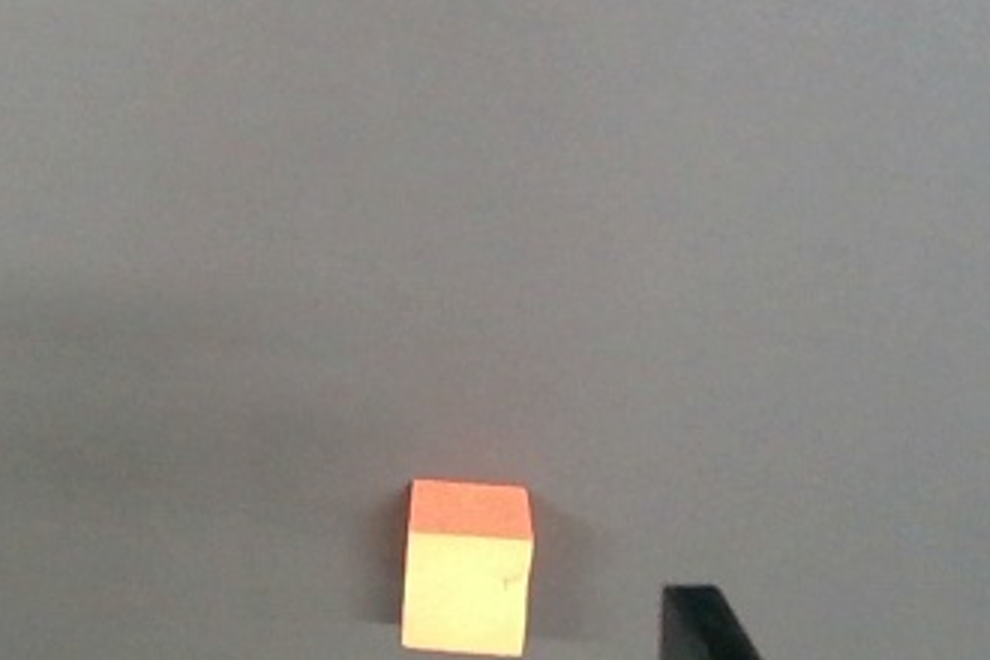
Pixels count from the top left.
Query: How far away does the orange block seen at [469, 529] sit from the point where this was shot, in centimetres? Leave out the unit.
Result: 57.0
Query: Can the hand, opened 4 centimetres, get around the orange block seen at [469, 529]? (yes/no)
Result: No
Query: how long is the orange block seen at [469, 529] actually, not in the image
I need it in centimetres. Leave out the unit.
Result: 8.5
